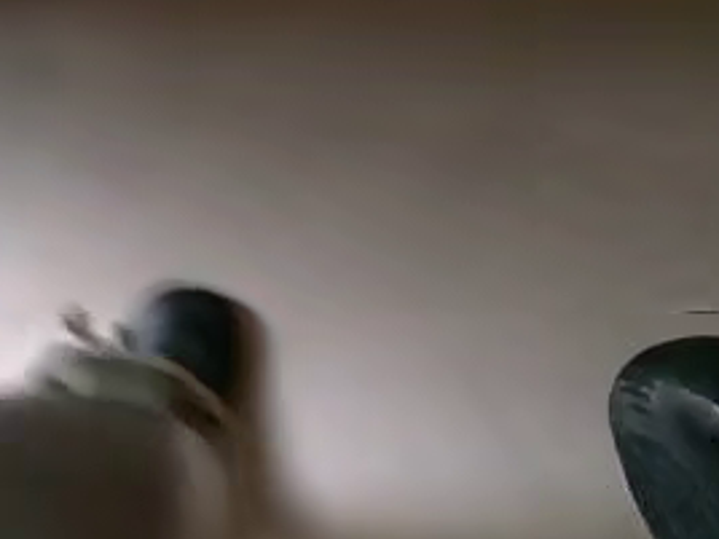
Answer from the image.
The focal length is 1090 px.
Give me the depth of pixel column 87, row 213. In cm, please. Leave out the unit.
59.2
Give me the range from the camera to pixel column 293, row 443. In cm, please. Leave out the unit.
60.4
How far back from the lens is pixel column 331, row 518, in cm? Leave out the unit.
60.8
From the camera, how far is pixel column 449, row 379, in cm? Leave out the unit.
61.0
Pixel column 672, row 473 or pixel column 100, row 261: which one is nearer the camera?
pixel column 672, row 473
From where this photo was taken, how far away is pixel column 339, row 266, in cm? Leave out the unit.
60.4
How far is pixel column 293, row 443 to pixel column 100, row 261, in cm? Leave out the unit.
14.9
